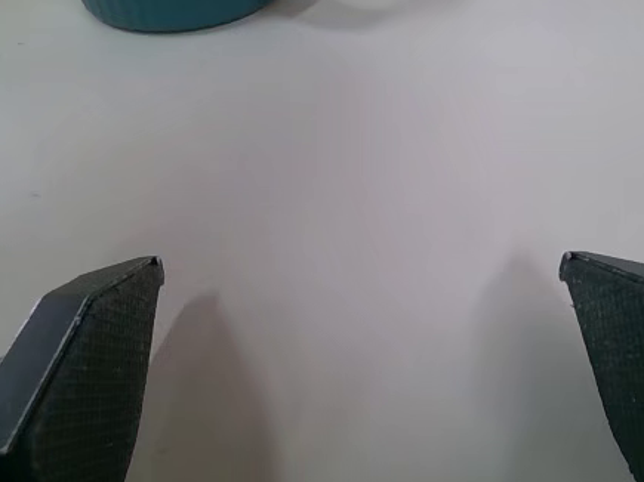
Need depth of point (148, 306) from the camera.
(1) 1.9 inches (2) 12.1 inches (3) 6.5 inches (4) 3.5 inches
4
How far back from the lens is point (129, 314)?
(1) 3.3 inches (2) 1.3 inches (3) 2.1 inches (4) 5.2 inches
1
Of point (5, 6) and point (210, 433), which one is farther from the camera?
(1) point (210, 433) (2) point (5, 6)
2
